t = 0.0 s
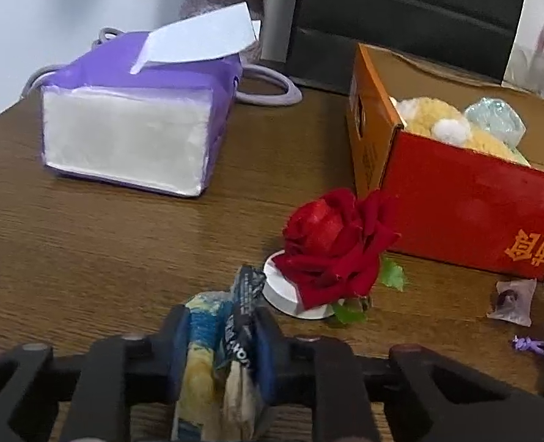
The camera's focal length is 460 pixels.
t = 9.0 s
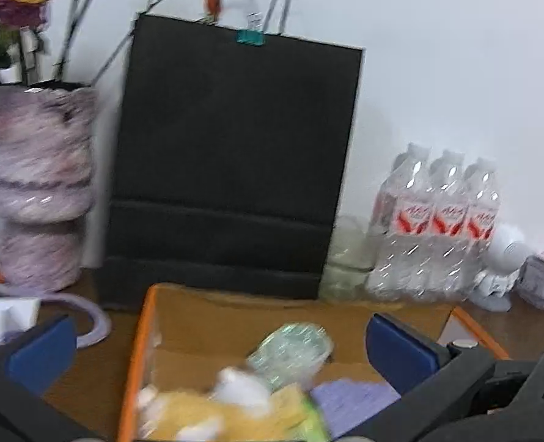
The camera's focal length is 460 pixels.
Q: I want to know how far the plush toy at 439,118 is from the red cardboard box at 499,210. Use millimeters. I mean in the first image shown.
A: 62 mm
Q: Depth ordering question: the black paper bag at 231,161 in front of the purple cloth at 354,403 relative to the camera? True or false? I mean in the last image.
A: False
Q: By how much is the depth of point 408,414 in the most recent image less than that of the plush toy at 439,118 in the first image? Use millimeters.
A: 172 mm
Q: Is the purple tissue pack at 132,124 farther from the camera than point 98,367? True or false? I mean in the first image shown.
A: True
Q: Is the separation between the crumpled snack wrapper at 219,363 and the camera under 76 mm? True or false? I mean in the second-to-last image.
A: False
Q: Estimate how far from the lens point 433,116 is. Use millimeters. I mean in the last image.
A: 620 mm
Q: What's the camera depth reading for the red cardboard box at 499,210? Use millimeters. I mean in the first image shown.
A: 222 mm
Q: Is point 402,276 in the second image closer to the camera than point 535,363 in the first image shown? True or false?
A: False
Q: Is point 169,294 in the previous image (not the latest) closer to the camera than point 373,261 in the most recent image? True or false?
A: True
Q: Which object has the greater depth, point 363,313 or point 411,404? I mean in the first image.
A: Point 363,313
